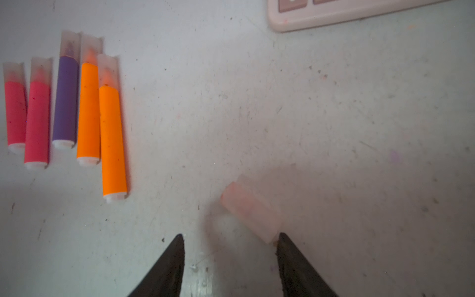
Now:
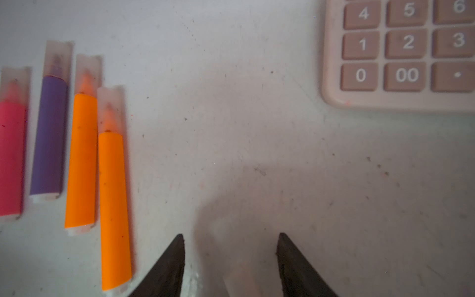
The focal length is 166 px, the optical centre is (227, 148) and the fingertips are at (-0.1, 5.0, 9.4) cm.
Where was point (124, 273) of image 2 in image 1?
[120, 186]
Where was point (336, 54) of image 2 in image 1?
out of view
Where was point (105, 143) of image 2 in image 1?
[104, 93]
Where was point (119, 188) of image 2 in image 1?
[115, 125]
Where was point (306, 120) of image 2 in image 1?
[259, 49]
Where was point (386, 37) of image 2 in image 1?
out of view
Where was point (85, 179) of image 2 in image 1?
[91, 124]
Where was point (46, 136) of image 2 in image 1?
[63, 99]
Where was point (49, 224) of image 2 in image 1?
[68, 167]
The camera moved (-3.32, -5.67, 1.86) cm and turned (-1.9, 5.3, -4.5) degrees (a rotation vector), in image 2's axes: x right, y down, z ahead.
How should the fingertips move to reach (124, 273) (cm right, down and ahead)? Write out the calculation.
Match in image 1: (120, 186)
Lens distortion: small
Corrected for the turn = (120, 186) rotated by (1.9, -5.3, 4.5) degrees = (95, 173)
Disparity in y = 173 - 273 = -100 px
Pixels from centre = 173 - 148 = 25 px
Depth = (focal length · move down - pixels from centre · move ahead) / disparity = (166 · (-5.67) - 25 · 1.86) / (-100) = (-941.22 - 46.5) / (-100) = -987.72 / (-100) = 9.9 cm
Right of the camera ≈ -6.1 cm
Down from the camera ≈ 7.0 cm
From the fingertips = (right, down, depth) - fingertips = (-6.1, 7.0, 9.9) - (-0.1, 5.0, 9.4) = (-6.0, 2.0, 0.5) cm
Is that point where the fingertips would close? no
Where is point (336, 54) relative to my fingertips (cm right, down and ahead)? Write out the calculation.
Match in image 1: out of view, so can't triangulate
Estimated depth ≈ 9.7 cm
Right of the camera ≈ 6.4 cm
Down from the camera ≈ -5.1 cm
From the fingertips = (right, down, depth) - fingertips = (6.4, -5.1, 9.7) - (-0.1, 5.0, 9.4) = (6.5, -10.1, 0.3) cm
Is that point where the fingertips would close? no
